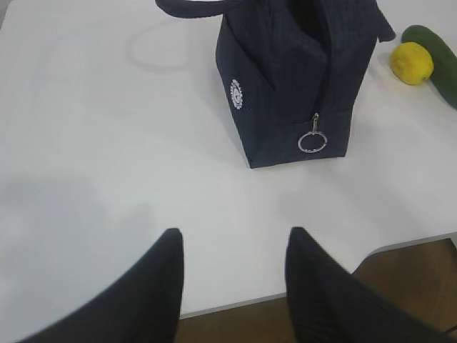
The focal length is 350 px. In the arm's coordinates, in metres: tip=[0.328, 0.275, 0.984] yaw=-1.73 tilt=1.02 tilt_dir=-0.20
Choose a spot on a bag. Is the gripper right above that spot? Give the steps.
Bag: at (293, 57)
Spot straight below the gripper: below the picture
Error right in the picture ≈ 0.057 m
Error up in the picture ≈ 0.208 m
Picture right, in the arm's axes = (cos(yaw), sin(yaw)) = (cos(-1.73), sin(-1.73)) = (-0.159, -0.987)
Picture up, in the arm's axes = (-sin(yaw), cos(yaw)) = (0.987, -0.159)
Move = error right × picture right + error up × picture up = 0.057 × (-0.159, -0.987) + 0.208 × (0.987, -0.159) = (0.196, -0.089) m
New position = tip + move = (0.328, 0.275) + (0.196, -0.089) = (0.524, 0.186) m
Length of the move = √(0.196² + (-0.089)²) = 0.215 m
Lined up (within 0.02 m)? 0.215 ≥ 0.02, so no
